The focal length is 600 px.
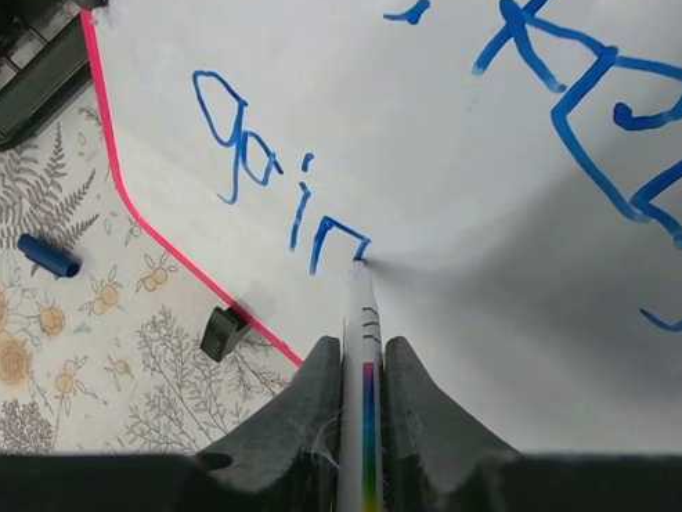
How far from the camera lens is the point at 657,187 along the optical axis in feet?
0.385

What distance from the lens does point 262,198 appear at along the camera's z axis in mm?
222

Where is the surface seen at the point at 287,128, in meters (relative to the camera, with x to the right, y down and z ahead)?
(-0.017, -0.040, 0.189)

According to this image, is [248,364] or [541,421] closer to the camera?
[541,421]

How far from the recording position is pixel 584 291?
5.66 inches

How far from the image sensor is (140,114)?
24.8 centimetres

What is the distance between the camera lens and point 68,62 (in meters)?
0.363

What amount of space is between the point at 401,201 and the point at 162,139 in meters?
0.122

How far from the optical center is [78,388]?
0.358 m

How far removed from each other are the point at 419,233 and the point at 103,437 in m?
0.264

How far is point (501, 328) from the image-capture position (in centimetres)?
17.2

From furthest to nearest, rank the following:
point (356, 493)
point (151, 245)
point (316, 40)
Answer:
point (151, 245)
point (316, 40)
point (356, 493)

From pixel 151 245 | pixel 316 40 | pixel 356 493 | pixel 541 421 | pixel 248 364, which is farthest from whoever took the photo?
pixel 151 245

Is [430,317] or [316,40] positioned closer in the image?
[316,40]

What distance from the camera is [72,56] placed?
0.361 meters

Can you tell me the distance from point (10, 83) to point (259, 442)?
36.3cm

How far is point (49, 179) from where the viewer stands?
0.382m

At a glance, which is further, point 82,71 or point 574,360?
point 82,71

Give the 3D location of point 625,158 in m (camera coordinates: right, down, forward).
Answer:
(0.058, -0.020, 0.119)

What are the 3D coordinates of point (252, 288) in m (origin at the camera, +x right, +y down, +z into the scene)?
(-0.040, 0.015, 0.273)

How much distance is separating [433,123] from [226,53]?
3.02 inches

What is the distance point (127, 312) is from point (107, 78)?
0.150 m

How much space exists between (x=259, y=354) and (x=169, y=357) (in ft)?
0.184
